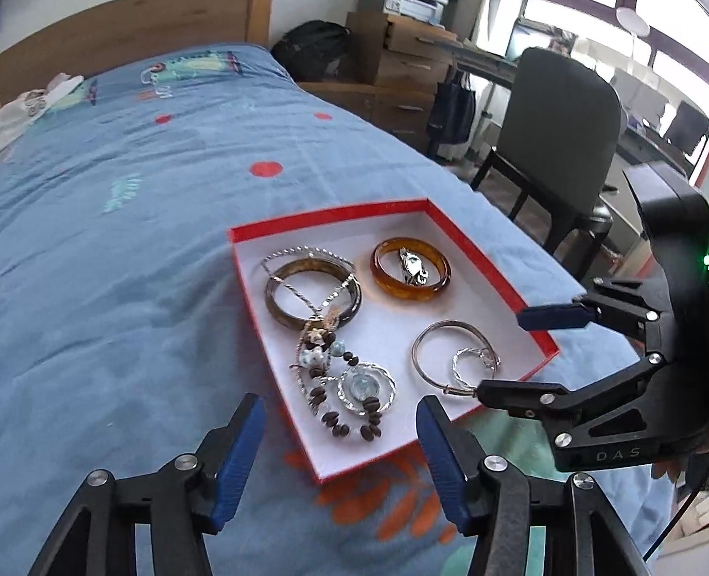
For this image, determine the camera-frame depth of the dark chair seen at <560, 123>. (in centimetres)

69.3

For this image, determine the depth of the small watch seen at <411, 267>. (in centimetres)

28.6

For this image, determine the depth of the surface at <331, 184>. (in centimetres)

38.4

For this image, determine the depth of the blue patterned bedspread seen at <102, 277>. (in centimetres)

22.7

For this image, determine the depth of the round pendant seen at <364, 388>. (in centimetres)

20.8

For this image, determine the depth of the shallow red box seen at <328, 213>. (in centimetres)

28.3

